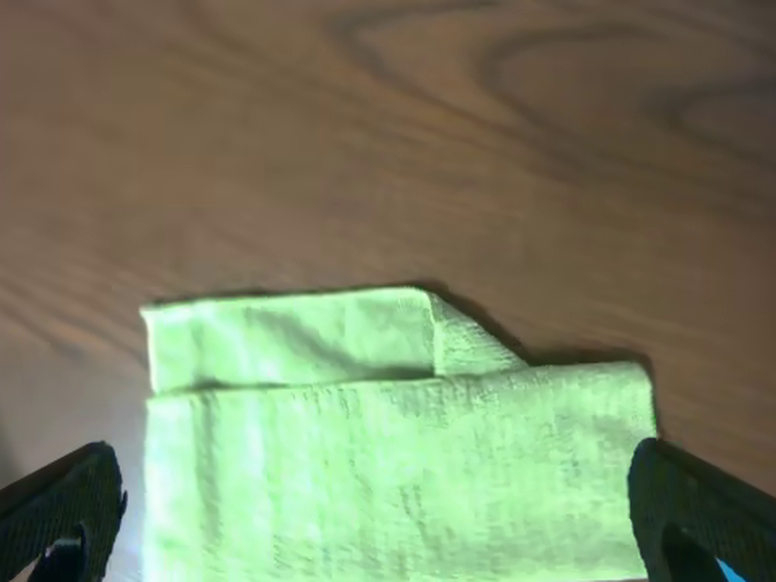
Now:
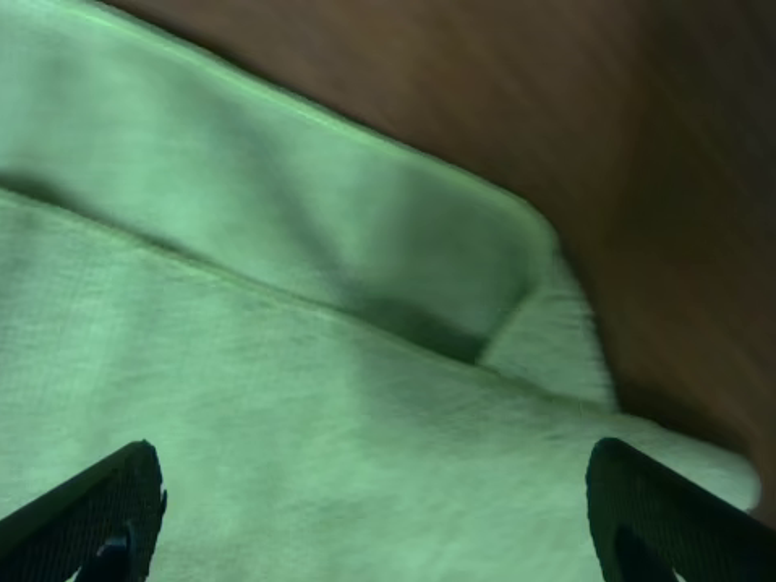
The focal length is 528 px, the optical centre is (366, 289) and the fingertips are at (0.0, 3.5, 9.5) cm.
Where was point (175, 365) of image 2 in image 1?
[291, 440]
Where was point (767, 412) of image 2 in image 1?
[633, 327]
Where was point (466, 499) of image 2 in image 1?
[465, 452]
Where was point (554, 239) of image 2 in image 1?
[437, 296]
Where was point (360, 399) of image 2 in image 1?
[383, 420]
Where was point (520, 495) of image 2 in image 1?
[493, 438]
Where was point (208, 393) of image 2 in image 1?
[312, 448]
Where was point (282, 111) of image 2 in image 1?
[289, 303]
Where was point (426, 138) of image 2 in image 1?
[357, 282]
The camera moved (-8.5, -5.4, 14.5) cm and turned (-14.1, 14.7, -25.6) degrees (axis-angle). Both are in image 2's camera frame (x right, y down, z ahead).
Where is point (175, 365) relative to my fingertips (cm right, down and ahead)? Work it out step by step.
In image 1: (291, 440)
Lens distortion: small
Without the rotation = (291, 440) rotated by (14.1, -14.7, 25.6) degrees = (119, 236)
Shift in y = 236 - 365 = -129 px
Pixels from centre = 236 - 289 = -53 px
Depth = (focal length * move down - pixels from centre * move ahead) / shift = (528 * (-5.4) - (-53) * 14.5) / (-129) = (-2851.2 - (-768.5)) / (-129) = -2082.7 / (-129) = 16.1 cm
Right of the camera = (x - centre x) * depth / focal length = (175 - 366) * 16.1 / 528 = -5.8 cm
Down from the camera = (y - centre y) * depth / focal length = (365 - 289) * 16.1 / 528 = 2.3 cm
Offset = (right, down, depth) - fingertips = (-5.8, 2.3, 16.1) - (0.0, 3.5, 9.5) = (-5.8, -1.2, 6.6) cm
Between the fingers? no
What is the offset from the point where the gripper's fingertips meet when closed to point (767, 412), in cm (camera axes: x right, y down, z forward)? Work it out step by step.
In image 1: (633, 327)
Lens distortion: small
Without the rotation = (633, 327) rotated by (14.1, -14.7, 25.6) degrees = (471, 276)
Shift in x = 471 - 767 = -296 px
Pixels from centre = 471 - 366 = 105 px
Depth = (focal length * move right - pixels from centre * move ahead) / shift = (528 * (-8.5) - 105 * 14.5) / (-296) = (-4488 - 1522.5) / (-296) = -6010.5 / (-296) = 20.3 cm
Right of the camera: about 15.6 cm
Down from the camera: about 4.8 cm
Offset = (right, down, depth) - fingertips = (15.6, 4.8, 20.3) - (0.0, 3.5, 9.5) = (15.6, 1.3, 10.8) cm
Between the fingers? no
